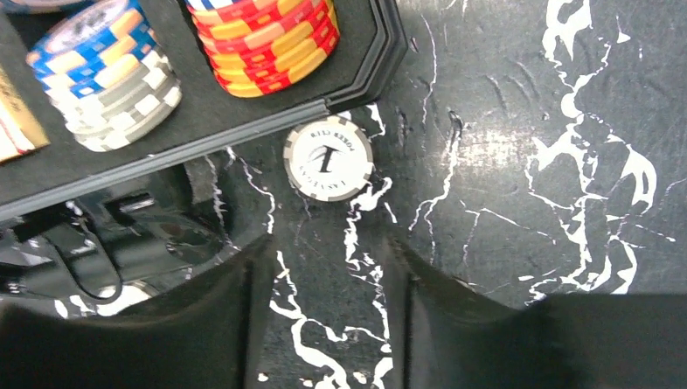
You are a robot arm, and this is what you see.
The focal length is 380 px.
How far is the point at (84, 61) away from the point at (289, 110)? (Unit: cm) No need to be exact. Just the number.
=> 6
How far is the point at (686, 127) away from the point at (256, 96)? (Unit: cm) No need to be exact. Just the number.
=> 17
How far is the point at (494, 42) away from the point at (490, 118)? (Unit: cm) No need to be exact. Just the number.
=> 3
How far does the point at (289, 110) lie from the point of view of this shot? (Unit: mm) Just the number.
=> 113
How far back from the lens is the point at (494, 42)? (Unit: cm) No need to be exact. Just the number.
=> 15
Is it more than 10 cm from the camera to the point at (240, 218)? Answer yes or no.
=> yes
